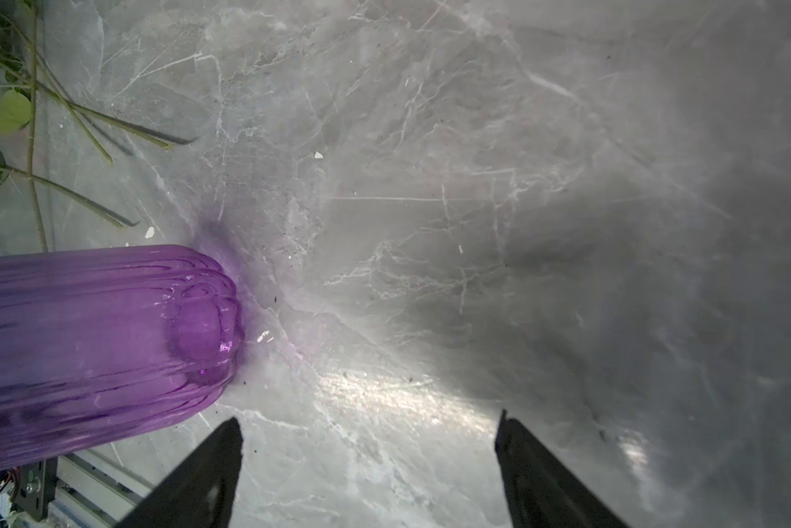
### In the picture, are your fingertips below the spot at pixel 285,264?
Yes.

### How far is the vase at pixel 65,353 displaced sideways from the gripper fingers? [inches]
5.4 inches left.

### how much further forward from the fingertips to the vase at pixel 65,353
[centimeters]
4.6 centimeters.

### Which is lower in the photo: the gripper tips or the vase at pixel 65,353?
The gripper tips.

